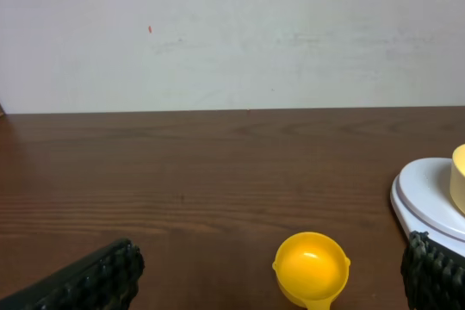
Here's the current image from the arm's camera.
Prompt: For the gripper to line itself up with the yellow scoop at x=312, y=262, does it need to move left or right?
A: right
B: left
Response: A

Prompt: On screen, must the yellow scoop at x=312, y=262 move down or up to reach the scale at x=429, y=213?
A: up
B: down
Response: A

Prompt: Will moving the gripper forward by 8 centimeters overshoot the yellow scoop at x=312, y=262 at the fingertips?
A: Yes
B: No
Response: B

